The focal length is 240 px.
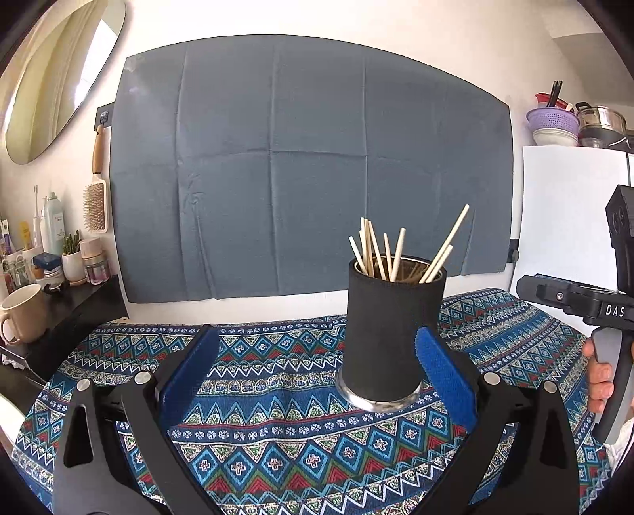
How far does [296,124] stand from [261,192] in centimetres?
16.0

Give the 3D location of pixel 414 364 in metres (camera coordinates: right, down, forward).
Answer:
(0.107, 0.116, 0.233)

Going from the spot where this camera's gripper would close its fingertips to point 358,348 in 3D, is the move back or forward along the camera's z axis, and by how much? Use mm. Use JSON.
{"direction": "forward", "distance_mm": 114}

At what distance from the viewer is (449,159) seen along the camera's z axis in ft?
1.771

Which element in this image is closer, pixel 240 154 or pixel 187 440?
pixel 187 440

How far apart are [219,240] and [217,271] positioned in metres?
0.069

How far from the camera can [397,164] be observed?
51.4 cm

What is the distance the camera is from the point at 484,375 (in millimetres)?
64

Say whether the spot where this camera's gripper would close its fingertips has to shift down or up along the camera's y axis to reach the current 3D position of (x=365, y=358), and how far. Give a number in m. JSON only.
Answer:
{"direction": "down", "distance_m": 0.071}

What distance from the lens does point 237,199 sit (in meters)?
0.463

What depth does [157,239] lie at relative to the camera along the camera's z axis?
0.447m

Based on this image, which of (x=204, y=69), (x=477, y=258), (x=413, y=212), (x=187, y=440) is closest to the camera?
(x=187, y=440)

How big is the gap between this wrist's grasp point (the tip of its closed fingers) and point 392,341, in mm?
126

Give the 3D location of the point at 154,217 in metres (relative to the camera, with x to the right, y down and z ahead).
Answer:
(-0.346, -0.087, 0.433)

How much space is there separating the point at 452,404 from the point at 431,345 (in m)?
0.030

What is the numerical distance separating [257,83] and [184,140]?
0.630 feet

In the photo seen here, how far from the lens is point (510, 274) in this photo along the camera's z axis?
0.719 meters

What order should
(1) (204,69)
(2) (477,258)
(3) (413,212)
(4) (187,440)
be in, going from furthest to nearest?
(2) (477,258) → (3) (413,212) → (1) (204,69) → (4) (187,440)

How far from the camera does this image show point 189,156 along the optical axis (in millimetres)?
417

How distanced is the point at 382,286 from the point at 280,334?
0.792ft

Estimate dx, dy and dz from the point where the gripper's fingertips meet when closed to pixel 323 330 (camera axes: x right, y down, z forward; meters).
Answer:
(0.012, 0.092, 0.282)

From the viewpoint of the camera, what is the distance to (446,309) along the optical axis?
0.474 metres

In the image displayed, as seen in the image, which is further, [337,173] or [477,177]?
[477,177]

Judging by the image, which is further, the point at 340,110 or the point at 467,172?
the point at 467,172

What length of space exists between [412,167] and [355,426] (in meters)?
0.537

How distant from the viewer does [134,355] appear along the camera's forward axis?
0.957 ft

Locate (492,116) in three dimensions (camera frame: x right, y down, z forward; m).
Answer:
(0.571, -0.461, 0.535)
